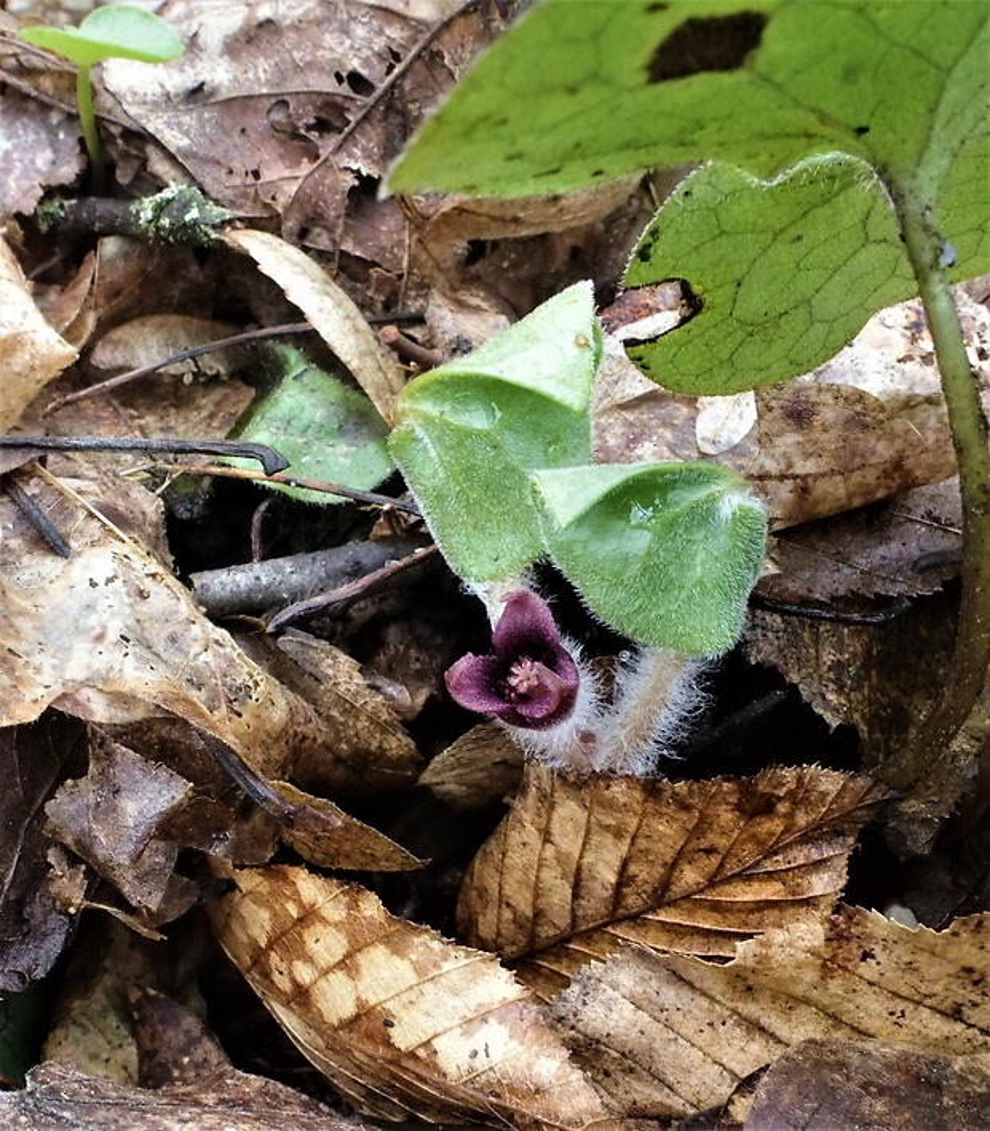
Range to the dry beech leaf @ [657, 863]?
Answer: I'd estimate 158 mm.
Looking at this photo, what's the depth of the green leaf @ [498, 433]?
Answer: 151 mm from the camera.
how far apart the green leaf @ [498, 433] and the dry beech leaf @ [657, 863]
Answer: 43 mm
